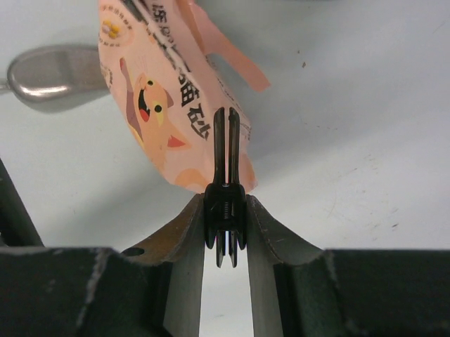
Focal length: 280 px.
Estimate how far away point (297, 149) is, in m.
0.391
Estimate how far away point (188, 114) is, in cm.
24.0
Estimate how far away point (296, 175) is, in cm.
39.3
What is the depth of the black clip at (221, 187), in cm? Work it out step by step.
True size ≈ 1.9 cm
Endpoints: (207, 187), (242, 187)
Apparent size = 242 − 207 = 35 px
Depth = focal length × true size ÷ apparent size = 280 × 1.9 ÷ 35 = 15.2 cm
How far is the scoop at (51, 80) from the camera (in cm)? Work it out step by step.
True size ≈ 7.6 cm
Endpoints: (43, 47), (59, 110)
Apparent size = √((59 − 43)² + (110 − 47)²) = 65 px
Depth = focal length × true size ÷ apparent size = 280 × 7.6 ÷ 65 = 32.7 cm
